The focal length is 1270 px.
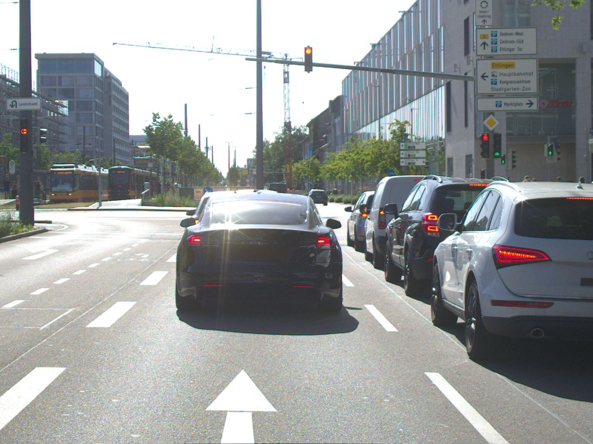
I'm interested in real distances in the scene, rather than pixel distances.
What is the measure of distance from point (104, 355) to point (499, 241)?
3626 millimetres

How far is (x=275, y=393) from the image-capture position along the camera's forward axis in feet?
30.4

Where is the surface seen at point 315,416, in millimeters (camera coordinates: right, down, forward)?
(125, 1286, 8467)

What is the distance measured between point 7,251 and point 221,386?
18.9 m

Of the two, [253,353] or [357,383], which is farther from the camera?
[253,353]

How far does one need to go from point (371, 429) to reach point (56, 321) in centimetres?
664

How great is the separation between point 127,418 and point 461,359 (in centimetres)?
432

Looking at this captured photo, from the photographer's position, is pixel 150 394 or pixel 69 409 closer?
pixel 69 409

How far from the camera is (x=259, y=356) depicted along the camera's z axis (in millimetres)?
11221

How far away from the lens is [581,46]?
250ft

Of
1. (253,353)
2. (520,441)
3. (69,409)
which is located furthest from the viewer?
(253,353)

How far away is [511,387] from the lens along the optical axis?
10.0m

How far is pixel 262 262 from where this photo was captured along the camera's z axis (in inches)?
563

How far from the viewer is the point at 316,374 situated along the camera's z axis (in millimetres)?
10306

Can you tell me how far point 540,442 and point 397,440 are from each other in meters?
0.86

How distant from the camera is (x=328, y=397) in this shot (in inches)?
369

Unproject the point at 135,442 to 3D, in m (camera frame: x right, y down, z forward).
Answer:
(-0.95, 1.30, 7.49)

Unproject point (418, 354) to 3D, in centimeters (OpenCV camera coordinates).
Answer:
(111, 120, 1161)

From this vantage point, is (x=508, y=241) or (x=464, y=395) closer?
(x=464, y=395)

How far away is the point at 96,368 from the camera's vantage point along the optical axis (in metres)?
10.4

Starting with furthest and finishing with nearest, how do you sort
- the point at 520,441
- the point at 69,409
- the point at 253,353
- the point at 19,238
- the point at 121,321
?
the point at 19,238
the point at 121,321
the point at 253,353
the point at 69,409
the point at 520,441

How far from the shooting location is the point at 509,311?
35.3 ft

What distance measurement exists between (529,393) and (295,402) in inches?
80.2
